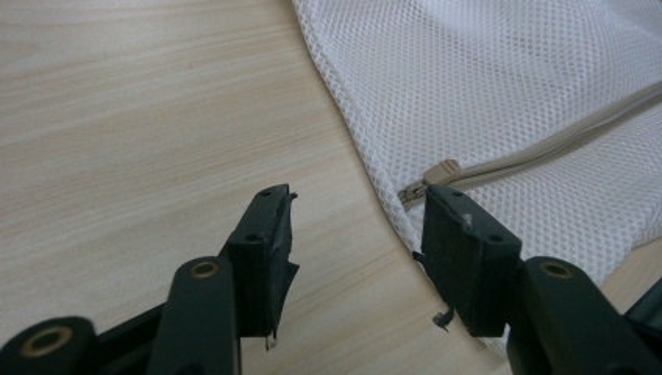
**Question:** If you stretched a string from the desk @ [141, 117] straight to the point at [200, 311], how long would it be?
**Answer:** 5.2 inches.

**Question:** What depth does the camera see the point at [561, 133] at?
**Answer:** 8.2 inches.

**Question:** How much distance separates the camera from the point at [102, 97]?
**Answer:** 6.2 inches.

